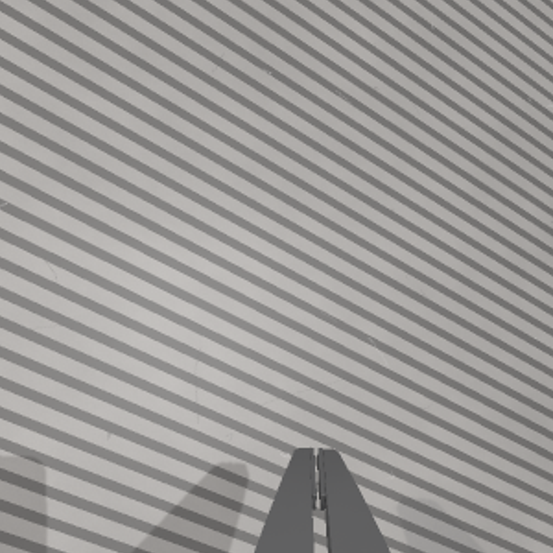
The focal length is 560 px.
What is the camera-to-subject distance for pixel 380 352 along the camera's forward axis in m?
0.257

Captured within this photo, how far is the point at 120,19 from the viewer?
0.831 ft

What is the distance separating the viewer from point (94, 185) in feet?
0.764

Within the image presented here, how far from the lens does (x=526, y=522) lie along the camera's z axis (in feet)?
0.858

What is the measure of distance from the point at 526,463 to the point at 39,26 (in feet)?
0.951

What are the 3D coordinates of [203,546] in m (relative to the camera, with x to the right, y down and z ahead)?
(-0.029, 0.109, 0.211)

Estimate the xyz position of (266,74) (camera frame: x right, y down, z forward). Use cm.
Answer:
(-0.4, -8.7, 27.0)

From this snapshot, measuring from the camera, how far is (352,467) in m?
0.239

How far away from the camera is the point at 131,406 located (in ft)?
0.709

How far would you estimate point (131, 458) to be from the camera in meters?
0.211

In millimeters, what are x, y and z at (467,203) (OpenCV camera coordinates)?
(96, -34, 292)

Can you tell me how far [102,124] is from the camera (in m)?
0.240

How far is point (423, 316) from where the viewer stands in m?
0.269
